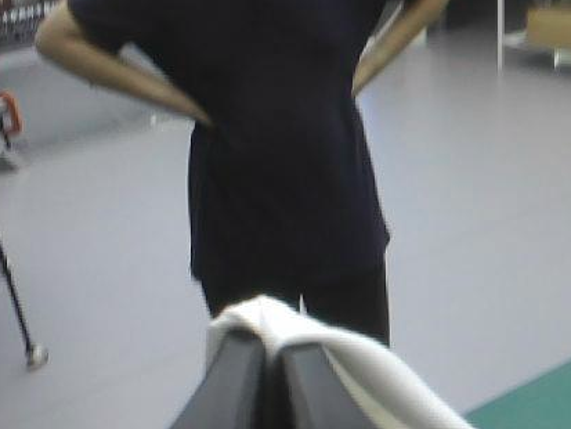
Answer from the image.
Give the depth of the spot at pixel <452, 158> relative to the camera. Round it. Around 399 centimeters
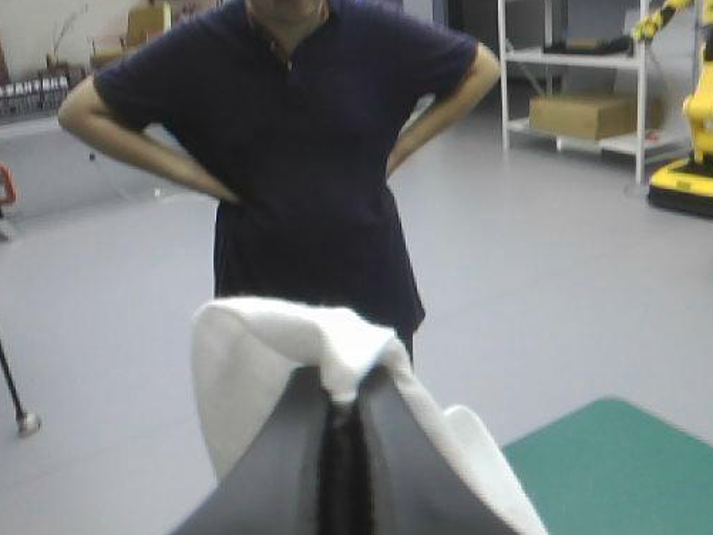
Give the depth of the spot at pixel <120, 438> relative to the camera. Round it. Around 259 centimeters
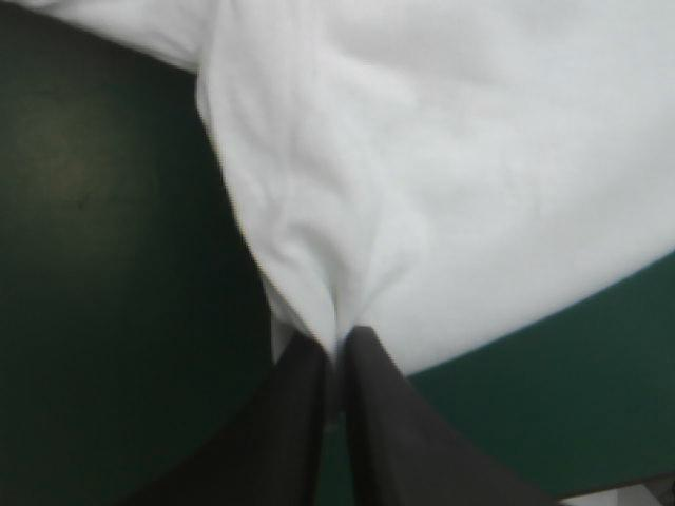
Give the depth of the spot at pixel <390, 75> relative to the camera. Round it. Around 13 centimeters
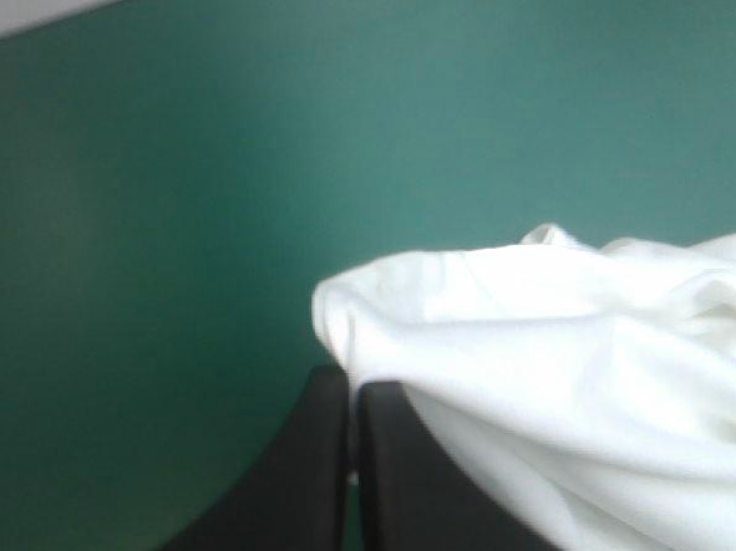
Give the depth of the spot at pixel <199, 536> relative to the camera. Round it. Around 7 centimeters
